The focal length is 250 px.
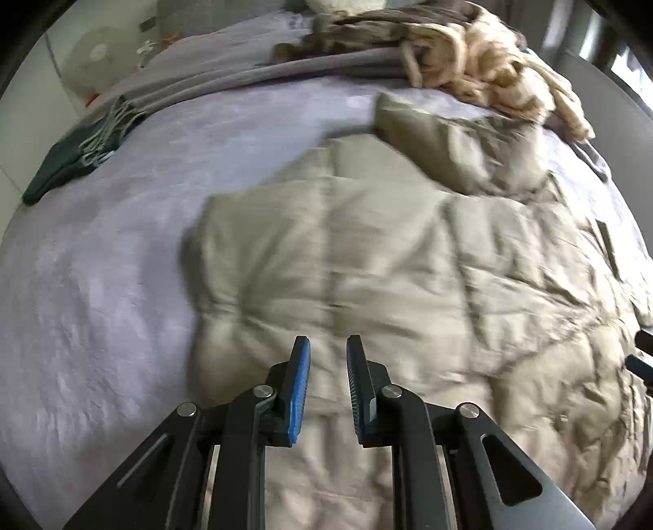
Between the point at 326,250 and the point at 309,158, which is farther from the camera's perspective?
the point at 309,158

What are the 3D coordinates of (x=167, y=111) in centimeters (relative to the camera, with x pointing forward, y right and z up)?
(34.0, -30.6, 32.3)

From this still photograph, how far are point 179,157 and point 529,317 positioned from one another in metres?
0.41

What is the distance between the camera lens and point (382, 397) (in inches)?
2.80

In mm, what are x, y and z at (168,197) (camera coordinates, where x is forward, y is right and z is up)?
(228, -171, 87)

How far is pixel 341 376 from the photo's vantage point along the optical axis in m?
0.13

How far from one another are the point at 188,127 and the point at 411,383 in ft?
1.39

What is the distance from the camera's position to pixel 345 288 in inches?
5.98

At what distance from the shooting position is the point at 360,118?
0.959 ft

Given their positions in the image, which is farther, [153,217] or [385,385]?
[153,217]

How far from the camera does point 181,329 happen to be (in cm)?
16.9

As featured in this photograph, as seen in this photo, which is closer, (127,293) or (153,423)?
(153,423)

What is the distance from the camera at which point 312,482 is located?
0.12m

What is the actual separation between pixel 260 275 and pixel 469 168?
20.9 centimetres

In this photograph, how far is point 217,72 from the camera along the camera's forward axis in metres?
0.36

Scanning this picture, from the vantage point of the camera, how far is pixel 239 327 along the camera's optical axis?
0.14 meters

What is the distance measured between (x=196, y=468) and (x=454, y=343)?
0.15 metres

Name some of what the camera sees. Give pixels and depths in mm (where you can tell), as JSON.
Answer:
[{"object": "lilac bed cover", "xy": [123, 253], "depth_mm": 194}, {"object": "beige quilted puffer jacket", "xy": [388, 253], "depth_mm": 161}, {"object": "cream striped knit", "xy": [490, 65]}, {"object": "dark green folded cloth", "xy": [69, 163]}, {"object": "white fan", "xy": [98, 53]}]
